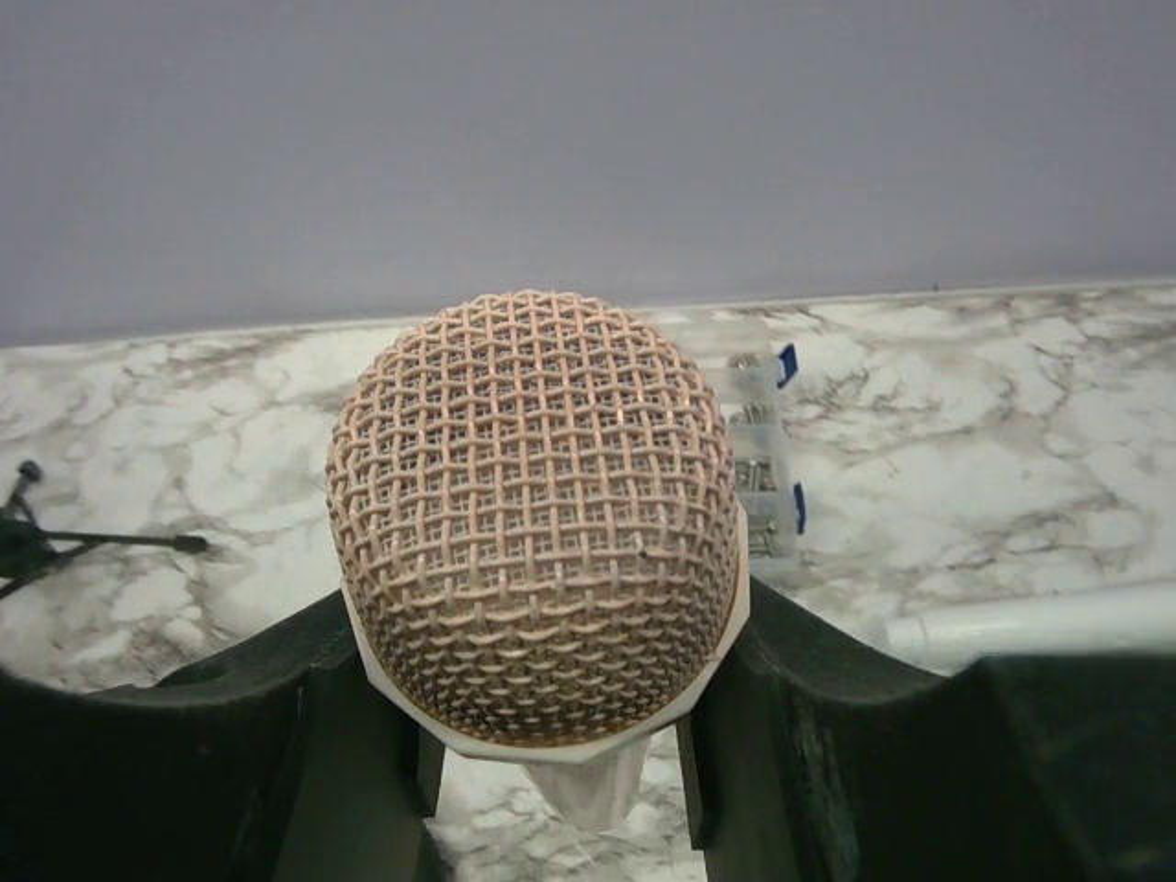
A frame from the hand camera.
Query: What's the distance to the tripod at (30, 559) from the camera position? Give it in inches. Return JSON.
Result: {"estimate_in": 19.3}
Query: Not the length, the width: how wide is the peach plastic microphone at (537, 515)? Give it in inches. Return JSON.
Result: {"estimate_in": 2.1}
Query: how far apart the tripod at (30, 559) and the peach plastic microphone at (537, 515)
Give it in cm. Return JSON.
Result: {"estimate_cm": 56.5}
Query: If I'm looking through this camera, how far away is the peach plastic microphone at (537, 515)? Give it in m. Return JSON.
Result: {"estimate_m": 0.077}
